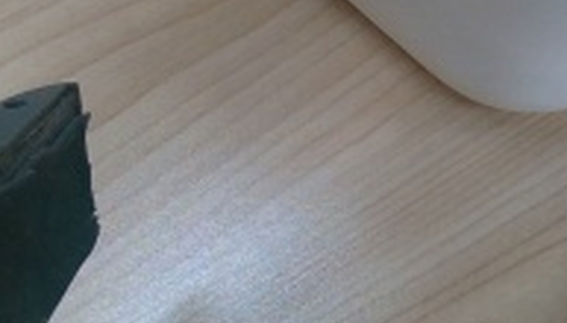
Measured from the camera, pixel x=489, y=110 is one hundred seventy-one millimetres away.
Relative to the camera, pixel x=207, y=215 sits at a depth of one hundred fifty-nine millimetres.
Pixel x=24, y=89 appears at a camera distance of one hundred seventy-three millimetres.
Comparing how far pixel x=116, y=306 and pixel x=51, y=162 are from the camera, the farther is pixel x=116, y=306.
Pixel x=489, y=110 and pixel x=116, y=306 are one hundred eight millimetres apart.
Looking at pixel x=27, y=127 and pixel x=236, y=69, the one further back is pixel x=236, y=69.
